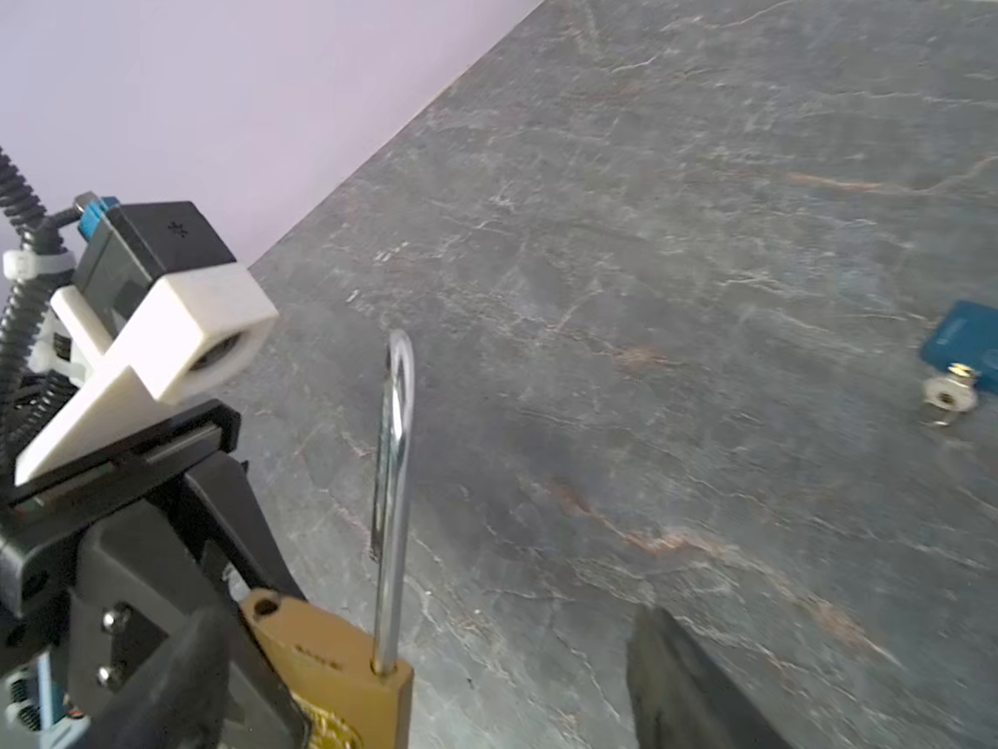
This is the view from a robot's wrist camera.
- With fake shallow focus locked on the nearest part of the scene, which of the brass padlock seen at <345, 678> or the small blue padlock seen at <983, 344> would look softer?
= the small blue padlock
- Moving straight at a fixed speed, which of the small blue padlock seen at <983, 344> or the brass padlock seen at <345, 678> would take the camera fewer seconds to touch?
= the brass padlock
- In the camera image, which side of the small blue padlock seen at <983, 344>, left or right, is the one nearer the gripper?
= left
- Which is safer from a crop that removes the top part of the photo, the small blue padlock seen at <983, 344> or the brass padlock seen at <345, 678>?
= the brass padlock
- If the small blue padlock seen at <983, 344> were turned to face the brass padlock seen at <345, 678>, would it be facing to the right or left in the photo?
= left
